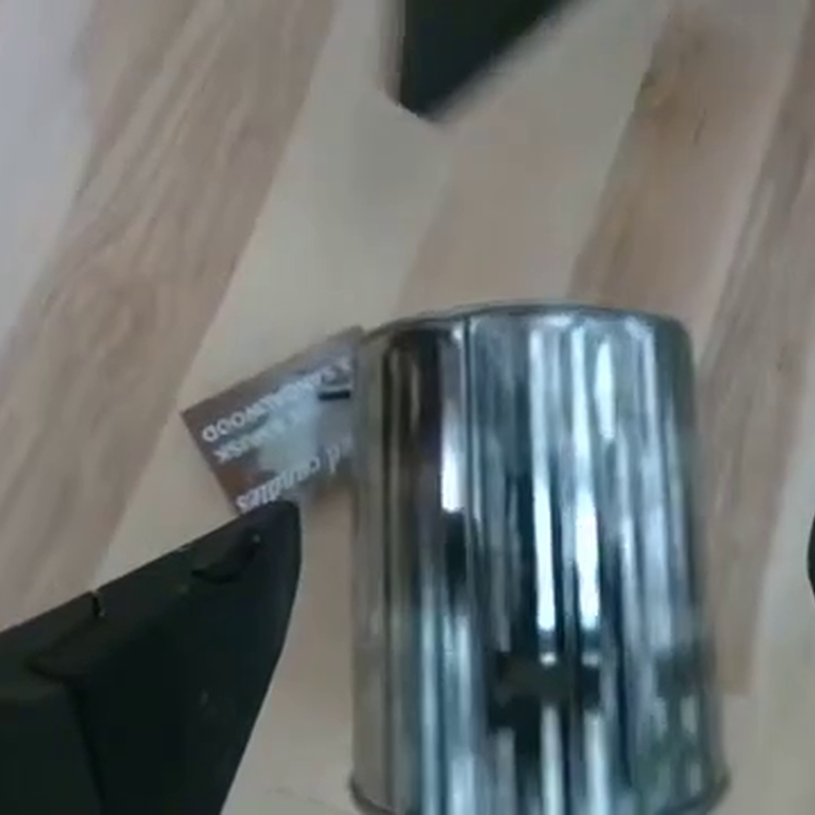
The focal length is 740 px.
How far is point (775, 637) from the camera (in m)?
0.204
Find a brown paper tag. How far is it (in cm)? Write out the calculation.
Location: (270, 431)
Endpoints: (270, 370), (326, 483)
Size in pixels = sqrt((326 - 270)^2 + (483 - 370)^2) = 126 px
Real size: about 3.4 cm
Depth = focal length * real size / size in pixels = 740 * 3.4 / 126 = 20.0 cm
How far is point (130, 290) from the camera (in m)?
0.199
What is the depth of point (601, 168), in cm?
22.1
